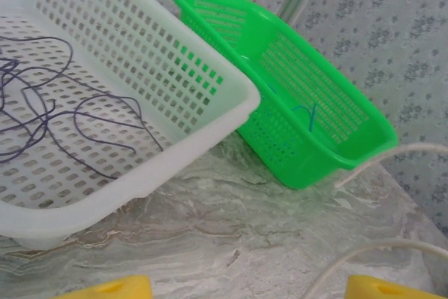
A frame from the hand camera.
### If an object at the centre and the green basket seen at 304,143 were listed from right to left, would the green basket seen at 304,143 be listed before or after the centre object?
A) after
B) before
B

### If the green basket seen at 304,143 were pushed directly toward the centre of the photo, which way would it move in the image, right or left?
A) right
B) left
B

